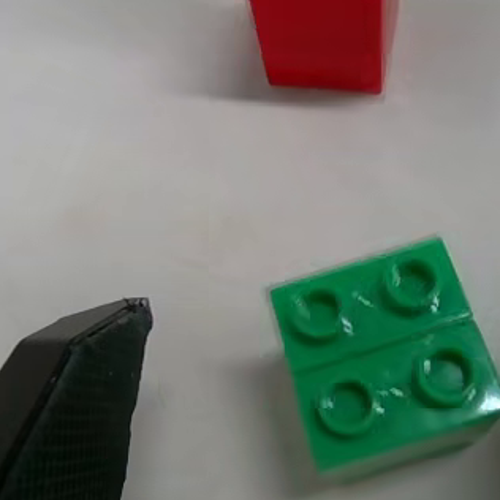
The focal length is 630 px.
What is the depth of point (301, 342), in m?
0.105
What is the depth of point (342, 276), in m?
0.108
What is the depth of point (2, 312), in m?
0.143
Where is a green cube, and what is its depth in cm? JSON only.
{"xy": [396, 380], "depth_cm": 10.3}
